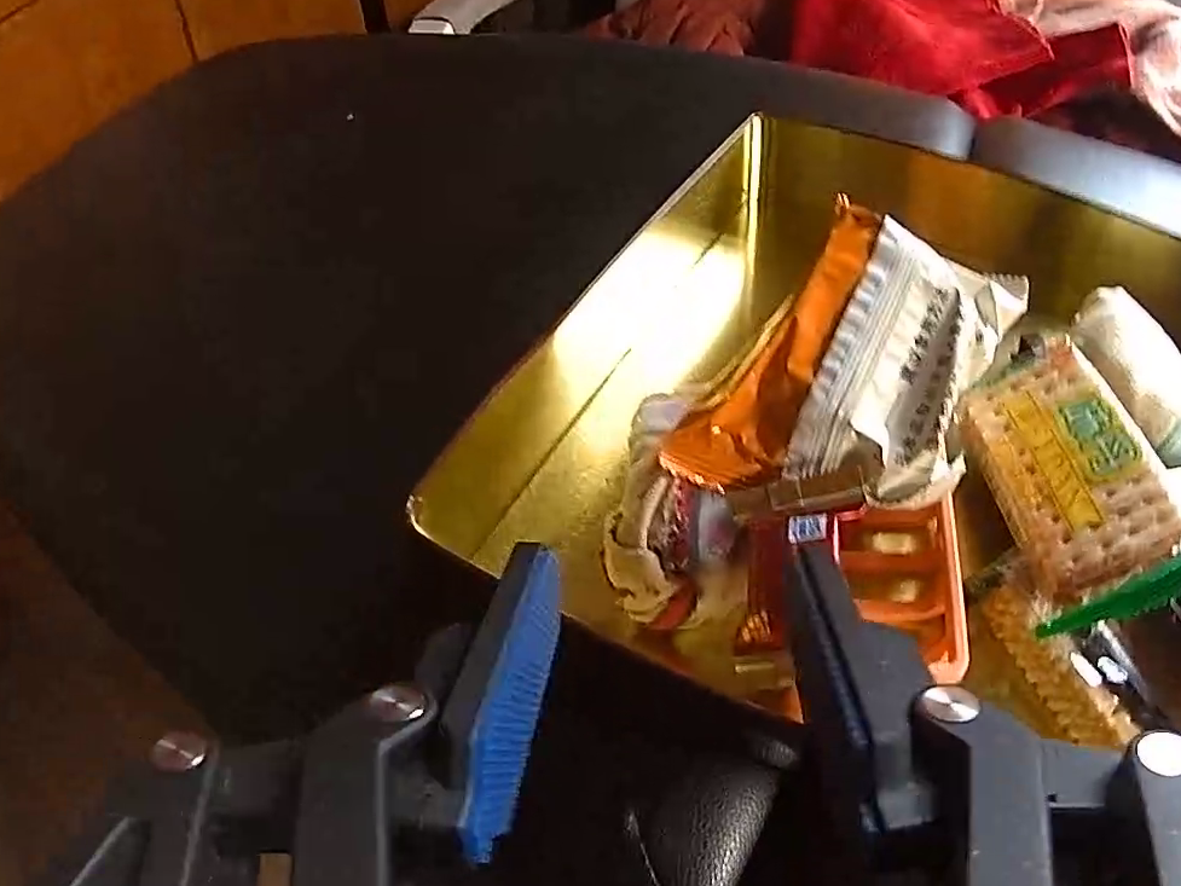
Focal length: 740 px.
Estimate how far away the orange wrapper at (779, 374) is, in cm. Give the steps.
Real size: about 8.9 cm
Edges: (700, 485), (873, 243)
Size in pixels = sqrt((873 - 700)^2 + (485 - 243)^2) = 297 px
Depth = focal length * real size / size in pixels = 740 * 8.9 / 297 = 22.2 cm
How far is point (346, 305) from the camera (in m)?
0.361
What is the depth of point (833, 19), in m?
0.704
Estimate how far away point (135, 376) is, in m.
0.331
